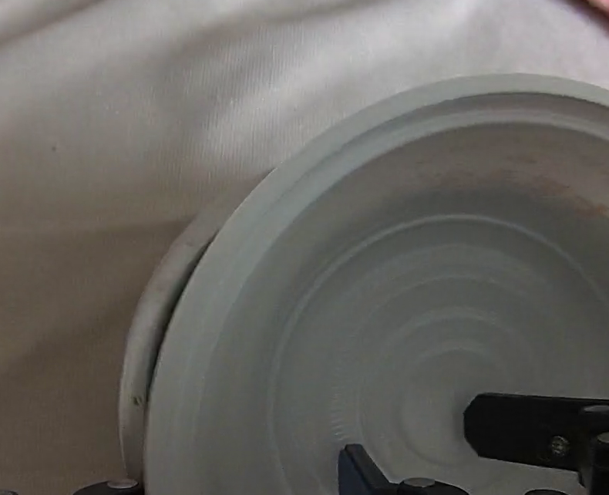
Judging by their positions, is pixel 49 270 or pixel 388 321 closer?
pixel 388 321

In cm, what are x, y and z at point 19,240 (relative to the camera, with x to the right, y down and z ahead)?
(-12.8, -0.6, 23.8)

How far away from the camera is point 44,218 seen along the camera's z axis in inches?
9.61

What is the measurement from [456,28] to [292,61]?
5.06 inches

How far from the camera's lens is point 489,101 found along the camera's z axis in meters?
0.101

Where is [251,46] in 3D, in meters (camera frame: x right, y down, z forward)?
(-0.028, -0.111, 0.305)

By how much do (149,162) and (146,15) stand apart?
0.100m

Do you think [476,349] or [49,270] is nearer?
[476,349]

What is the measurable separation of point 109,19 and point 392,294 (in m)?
0.244

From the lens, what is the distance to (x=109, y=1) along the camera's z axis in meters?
0.298

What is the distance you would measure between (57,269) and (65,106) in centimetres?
8.9

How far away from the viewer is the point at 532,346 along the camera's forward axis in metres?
0.152

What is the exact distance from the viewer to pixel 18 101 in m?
0.265

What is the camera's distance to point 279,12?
0.324 metres

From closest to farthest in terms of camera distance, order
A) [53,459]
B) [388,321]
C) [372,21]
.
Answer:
[388,321]
[53,459]
[372,21]

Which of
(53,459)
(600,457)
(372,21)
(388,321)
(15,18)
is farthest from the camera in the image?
(372,21)

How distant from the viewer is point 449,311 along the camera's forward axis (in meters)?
0.146

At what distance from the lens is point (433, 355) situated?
0.148 meters

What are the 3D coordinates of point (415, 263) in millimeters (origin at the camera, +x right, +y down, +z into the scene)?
(27, 4, 140)

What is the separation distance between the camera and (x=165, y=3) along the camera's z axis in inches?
12.06

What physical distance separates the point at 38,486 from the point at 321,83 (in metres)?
0.242

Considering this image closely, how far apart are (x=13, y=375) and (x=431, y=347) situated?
0.171 m
